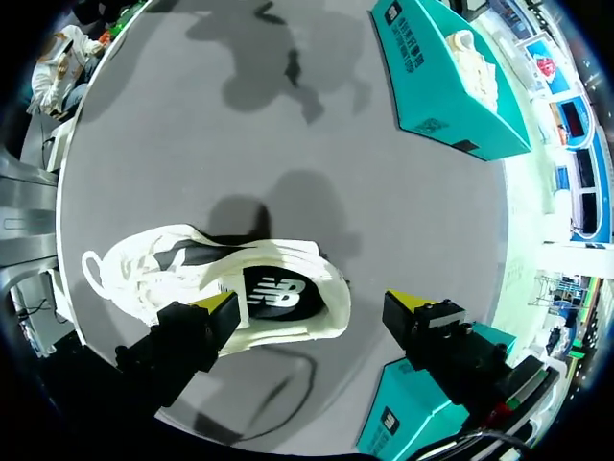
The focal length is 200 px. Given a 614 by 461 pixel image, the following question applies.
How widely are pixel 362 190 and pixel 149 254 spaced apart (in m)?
0.262

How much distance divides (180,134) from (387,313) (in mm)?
291

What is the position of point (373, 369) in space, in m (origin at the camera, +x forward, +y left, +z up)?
(0.271, -0.111, -0.255)

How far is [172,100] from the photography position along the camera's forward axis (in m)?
0.205

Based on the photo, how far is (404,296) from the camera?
9.1 cm

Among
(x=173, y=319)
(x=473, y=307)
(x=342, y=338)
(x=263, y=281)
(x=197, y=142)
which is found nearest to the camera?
(x=173, y=319)

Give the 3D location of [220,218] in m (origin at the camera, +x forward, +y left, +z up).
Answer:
(0.225, 0.105, 0.003)

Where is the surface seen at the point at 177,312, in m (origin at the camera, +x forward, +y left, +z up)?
(0.066, 0.056, -0.038)

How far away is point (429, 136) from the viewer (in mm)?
286

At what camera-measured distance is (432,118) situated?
0.223 meters

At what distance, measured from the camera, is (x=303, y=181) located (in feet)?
0.807

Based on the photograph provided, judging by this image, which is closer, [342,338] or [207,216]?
[207,216]

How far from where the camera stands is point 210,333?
69mm

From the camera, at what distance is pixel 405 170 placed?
0.278 m

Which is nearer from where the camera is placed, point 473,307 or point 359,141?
point 359,141

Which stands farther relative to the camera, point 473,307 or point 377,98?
point 473,307

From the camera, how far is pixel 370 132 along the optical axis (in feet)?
0.874

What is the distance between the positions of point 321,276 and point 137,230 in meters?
0.243

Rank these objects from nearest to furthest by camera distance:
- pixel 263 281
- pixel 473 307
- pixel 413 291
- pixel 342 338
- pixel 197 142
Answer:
pixel 263 281 < pixel 197 142 < pixel 342 338 < pixel 413 291 < pixel 473 307

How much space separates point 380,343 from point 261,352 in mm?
185

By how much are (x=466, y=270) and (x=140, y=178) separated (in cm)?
58.2

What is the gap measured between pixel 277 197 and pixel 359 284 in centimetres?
15.7

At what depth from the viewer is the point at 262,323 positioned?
17.4cm
